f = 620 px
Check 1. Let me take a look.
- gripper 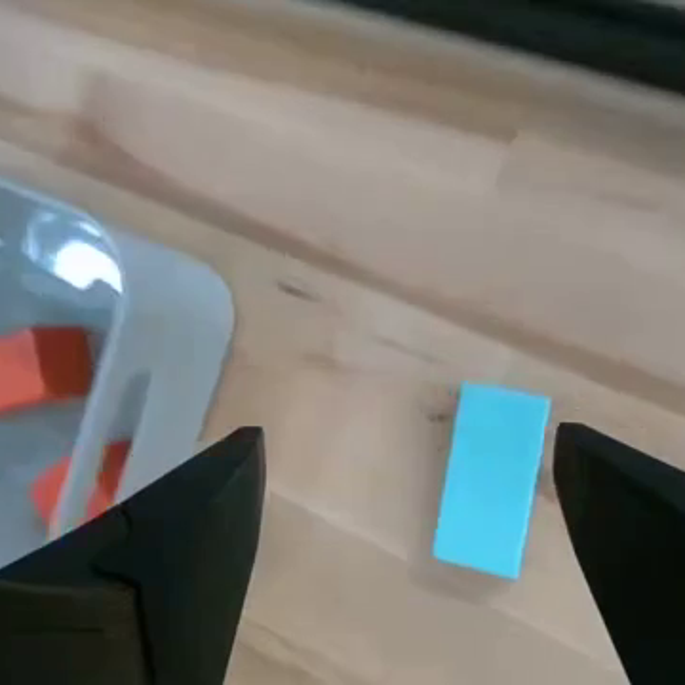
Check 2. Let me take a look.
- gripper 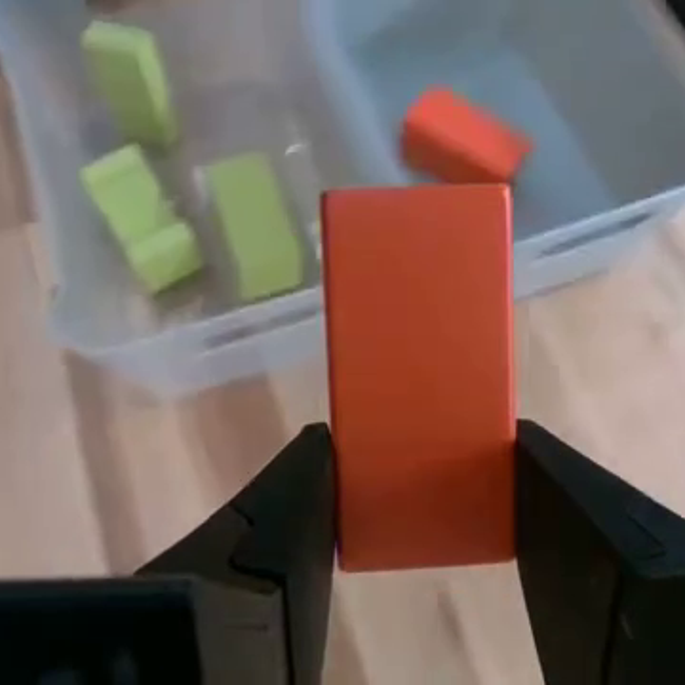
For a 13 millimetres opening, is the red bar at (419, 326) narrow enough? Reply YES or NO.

NO

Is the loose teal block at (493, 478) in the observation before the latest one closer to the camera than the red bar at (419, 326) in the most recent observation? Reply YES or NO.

NO

